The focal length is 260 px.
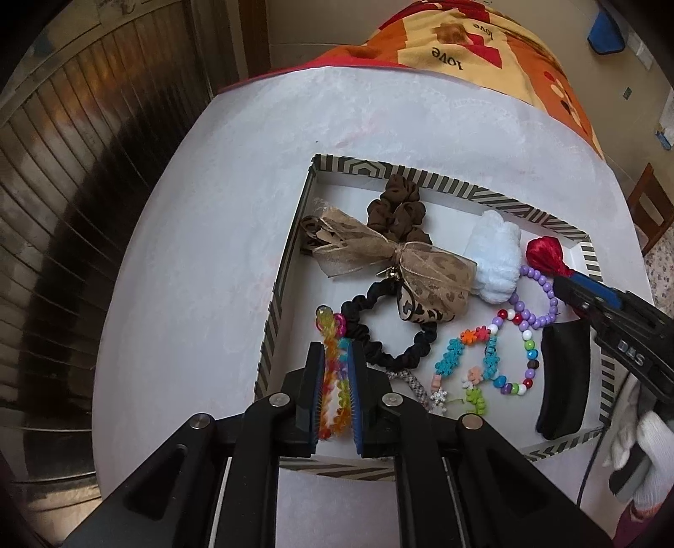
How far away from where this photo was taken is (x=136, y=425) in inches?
5.32

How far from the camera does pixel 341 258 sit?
17.6 cm

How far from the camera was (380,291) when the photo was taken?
174 mm

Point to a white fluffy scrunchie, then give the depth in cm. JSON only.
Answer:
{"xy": [495, 261], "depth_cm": 16.7}

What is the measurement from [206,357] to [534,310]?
0.936 feet

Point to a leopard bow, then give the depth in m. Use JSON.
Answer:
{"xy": [396, 261], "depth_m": 0.174}

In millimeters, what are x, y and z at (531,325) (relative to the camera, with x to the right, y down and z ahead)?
(178, 39, 185)

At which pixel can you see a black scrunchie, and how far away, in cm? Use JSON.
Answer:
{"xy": [388, 329], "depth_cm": 18.0}

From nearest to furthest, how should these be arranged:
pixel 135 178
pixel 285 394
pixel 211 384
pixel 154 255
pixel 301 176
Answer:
1. pixel 285 394
2. pixel 211 384
3. pixel 154 255
4. pixel 301 176
5. pixel 135 178

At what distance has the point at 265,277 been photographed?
19.1 cm

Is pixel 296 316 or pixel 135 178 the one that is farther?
pixel 135 178

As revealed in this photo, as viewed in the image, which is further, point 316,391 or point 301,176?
point 301,176

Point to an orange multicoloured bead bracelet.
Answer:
[333,337]

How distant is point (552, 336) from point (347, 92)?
0.332 meters

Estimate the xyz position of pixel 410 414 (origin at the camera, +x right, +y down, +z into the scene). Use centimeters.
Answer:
(2.3, 4.1, 7.1)

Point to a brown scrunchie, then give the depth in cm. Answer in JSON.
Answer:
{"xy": [396, 211], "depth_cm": 19.7}

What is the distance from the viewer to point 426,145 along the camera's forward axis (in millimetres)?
244

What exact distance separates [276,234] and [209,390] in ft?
0.431

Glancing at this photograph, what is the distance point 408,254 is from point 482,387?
0.118m

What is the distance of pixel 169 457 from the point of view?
4.9 centimetres

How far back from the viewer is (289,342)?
0.170m

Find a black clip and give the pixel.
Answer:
[560, 380]

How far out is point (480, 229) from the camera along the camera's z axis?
18.8 cm
